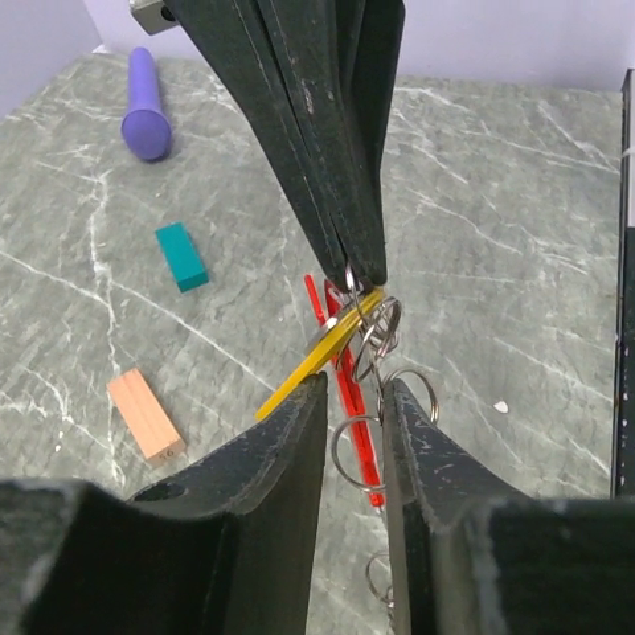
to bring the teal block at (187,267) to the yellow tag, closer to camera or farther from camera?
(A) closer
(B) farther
(A) closer
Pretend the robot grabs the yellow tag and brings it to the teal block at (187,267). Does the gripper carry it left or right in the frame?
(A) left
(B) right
(A) left
